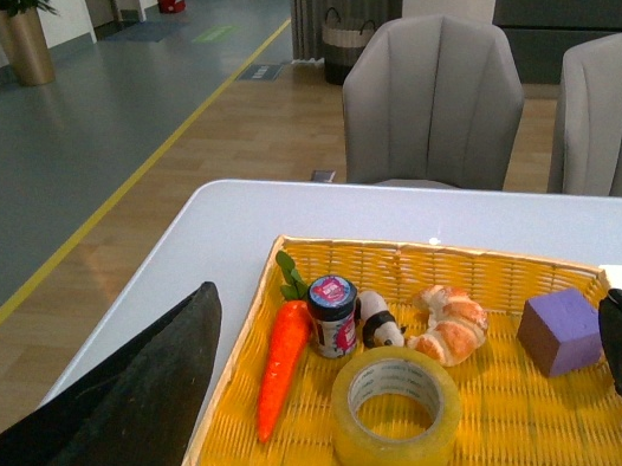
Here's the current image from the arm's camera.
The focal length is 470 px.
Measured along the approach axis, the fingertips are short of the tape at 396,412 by 211 millimeters.
